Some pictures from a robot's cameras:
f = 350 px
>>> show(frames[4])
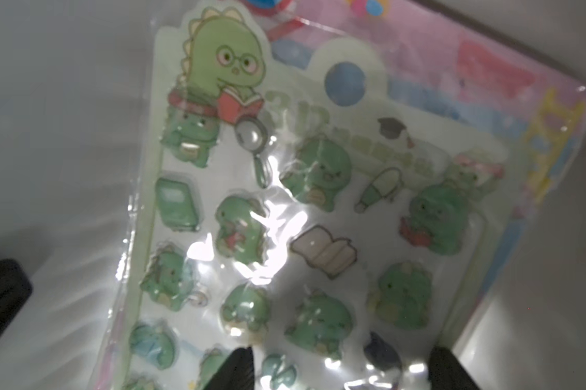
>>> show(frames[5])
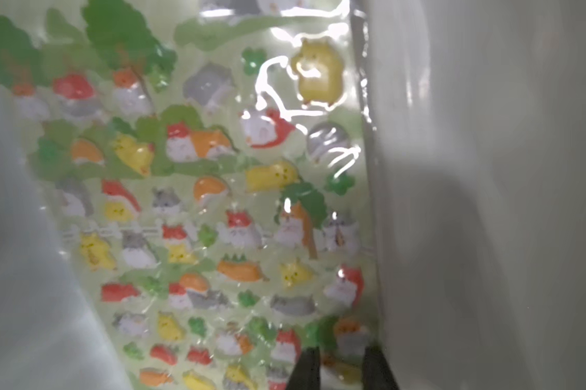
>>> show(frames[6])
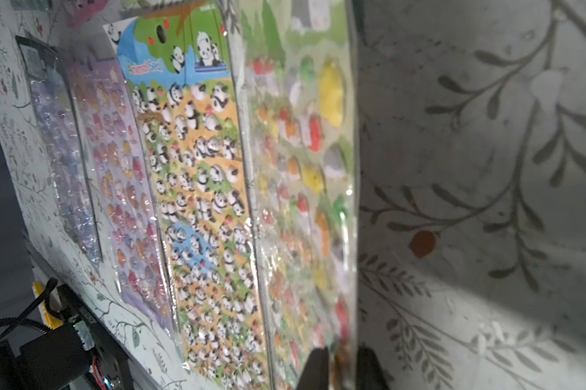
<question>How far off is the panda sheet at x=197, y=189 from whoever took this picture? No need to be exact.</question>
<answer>19cm</answer>
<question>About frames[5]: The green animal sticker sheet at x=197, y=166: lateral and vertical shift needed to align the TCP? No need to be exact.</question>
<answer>left: 3cm, then up: 5cm</answer>
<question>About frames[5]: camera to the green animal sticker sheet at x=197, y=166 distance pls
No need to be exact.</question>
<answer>8cm</answer>
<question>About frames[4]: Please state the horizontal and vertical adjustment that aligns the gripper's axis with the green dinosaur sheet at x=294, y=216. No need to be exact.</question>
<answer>left: 1cm, then up: 4cm</answer>
